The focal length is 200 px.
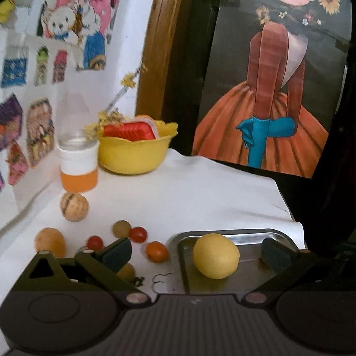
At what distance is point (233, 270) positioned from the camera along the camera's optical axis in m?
0.220

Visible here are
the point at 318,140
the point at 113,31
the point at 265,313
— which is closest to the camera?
the point at 265,313

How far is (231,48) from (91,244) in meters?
0.754

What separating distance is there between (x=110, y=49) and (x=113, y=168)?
1.022 feet

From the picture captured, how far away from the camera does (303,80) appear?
2.094 feet

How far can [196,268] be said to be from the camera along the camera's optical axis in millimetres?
249

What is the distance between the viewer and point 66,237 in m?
0.265

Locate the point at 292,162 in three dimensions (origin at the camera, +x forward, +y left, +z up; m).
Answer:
(0.808, -0.510, 0.077)

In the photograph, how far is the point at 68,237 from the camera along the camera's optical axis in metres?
0.266

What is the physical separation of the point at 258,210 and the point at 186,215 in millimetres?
157

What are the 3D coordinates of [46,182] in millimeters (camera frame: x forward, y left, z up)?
(321, 245, -6)

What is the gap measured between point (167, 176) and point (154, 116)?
0.203 m

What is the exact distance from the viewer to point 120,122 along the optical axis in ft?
1.332

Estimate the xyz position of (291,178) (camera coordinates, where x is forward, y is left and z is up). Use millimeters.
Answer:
(846, -530, 0)

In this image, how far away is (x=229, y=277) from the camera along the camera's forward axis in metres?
0.240

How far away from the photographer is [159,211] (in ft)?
1.173

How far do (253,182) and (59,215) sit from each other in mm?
456

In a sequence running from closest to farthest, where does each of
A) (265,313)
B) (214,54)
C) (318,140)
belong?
(265,313), (214,54), (318,140)

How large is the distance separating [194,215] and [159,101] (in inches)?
13.84

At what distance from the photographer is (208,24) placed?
0.592 m

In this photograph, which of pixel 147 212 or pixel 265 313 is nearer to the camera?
pixel 265 313

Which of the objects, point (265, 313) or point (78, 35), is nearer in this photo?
point (265, 313)

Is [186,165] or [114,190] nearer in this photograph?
[114,190]
